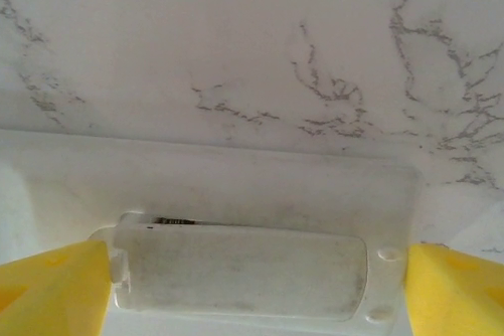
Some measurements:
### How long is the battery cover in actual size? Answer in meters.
approximately 0.058 meters

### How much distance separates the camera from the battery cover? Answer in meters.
approximately 0.094 meters

